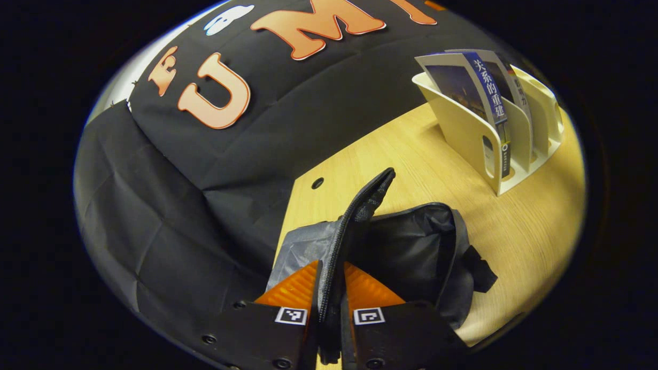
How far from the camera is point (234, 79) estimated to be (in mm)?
432

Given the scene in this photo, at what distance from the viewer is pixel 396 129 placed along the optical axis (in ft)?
1.763

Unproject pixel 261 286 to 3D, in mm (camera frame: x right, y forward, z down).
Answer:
(-371, 725, 623)

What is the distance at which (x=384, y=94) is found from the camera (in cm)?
52.0

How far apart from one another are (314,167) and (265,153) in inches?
8.74

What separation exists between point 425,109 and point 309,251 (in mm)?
648

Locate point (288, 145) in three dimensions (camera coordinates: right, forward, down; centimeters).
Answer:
(-16.1, 65.9, -18.3)

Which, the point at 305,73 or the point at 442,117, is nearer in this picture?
the point at 442,117

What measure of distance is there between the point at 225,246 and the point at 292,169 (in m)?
0.609

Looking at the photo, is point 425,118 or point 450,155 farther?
point 425,118

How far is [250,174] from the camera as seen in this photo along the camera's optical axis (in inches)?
29.77

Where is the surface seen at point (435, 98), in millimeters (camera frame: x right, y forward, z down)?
(197, 233, -186)

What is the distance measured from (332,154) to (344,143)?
0.074 metres

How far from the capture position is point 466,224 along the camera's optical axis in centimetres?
20.2

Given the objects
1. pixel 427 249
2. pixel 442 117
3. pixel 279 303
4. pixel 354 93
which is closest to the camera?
pixel 279 303

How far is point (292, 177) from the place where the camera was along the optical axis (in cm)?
78.0

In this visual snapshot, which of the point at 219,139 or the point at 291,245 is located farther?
the point at 219,139

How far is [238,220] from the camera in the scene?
0.855 m

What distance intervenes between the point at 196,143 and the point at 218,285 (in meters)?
0.779

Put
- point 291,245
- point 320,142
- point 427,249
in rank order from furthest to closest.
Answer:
1. point 320,142
2. point 291,245
3. point 427,249

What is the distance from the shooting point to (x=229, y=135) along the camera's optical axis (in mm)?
609

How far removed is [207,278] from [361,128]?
1015mm

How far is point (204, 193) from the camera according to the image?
0.818m
